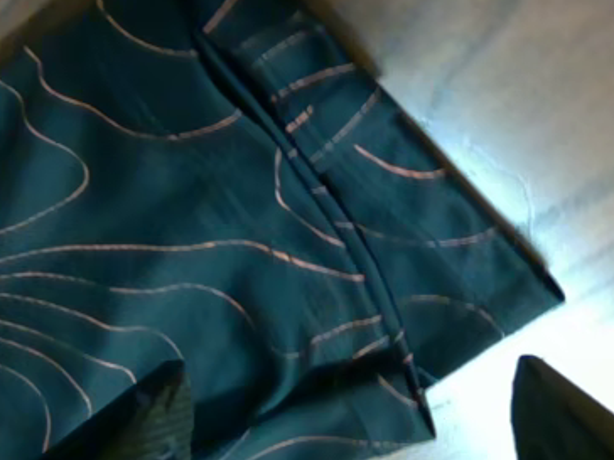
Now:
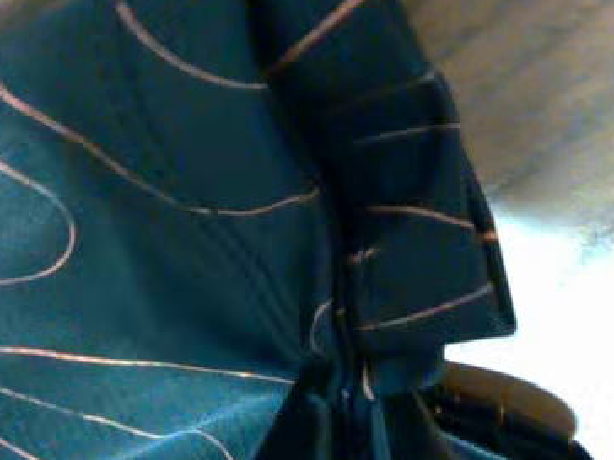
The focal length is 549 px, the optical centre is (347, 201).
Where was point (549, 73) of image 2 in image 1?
out of view
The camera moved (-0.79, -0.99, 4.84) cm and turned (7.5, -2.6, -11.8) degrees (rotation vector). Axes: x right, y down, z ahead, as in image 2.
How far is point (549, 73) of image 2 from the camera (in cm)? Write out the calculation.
Match in image 1: out of view, so can't triangulate
Depth by eye ~ 7.8 cm
